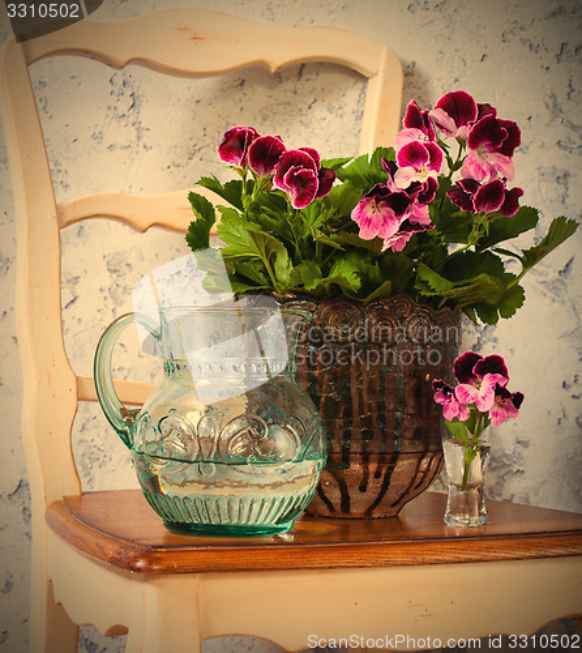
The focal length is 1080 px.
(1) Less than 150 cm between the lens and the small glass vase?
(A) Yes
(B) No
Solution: A
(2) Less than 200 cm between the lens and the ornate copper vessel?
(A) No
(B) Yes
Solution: B
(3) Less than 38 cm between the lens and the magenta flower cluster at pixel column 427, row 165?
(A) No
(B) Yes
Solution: A
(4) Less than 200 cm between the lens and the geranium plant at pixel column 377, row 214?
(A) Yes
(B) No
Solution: A
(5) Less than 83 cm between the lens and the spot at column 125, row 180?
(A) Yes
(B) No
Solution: B
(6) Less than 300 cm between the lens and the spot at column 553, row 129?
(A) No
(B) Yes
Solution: B
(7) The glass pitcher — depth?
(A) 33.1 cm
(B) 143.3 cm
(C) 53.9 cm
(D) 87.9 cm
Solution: D
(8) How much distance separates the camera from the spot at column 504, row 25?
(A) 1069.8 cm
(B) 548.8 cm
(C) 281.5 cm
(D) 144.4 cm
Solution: D
